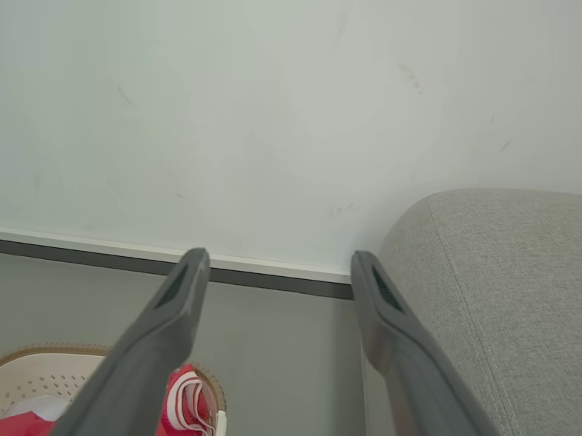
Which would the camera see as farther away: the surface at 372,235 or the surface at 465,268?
surface at 372,235
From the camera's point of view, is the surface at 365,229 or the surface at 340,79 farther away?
surface at 365,229
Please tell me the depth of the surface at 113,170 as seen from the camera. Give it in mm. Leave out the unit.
647
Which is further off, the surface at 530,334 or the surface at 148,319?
surface at 530,334
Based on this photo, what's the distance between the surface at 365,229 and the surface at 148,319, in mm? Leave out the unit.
603
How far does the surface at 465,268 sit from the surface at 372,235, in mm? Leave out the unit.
341
